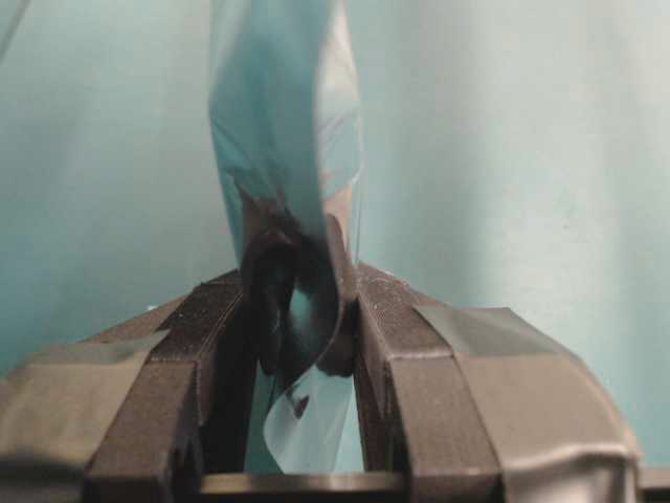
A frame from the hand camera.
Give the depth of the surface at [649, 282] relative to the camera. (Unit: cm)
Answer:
19cm
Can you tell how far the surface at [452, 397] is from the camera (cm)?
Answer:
8cm
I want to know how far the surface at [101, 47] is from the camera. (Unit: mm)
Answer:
221mm
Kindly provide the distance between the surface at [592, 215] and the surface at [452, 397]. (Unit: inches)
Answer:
6in
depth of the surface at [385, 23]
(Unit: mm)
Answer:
238mm
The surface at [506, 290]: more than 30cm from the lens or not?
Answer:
no
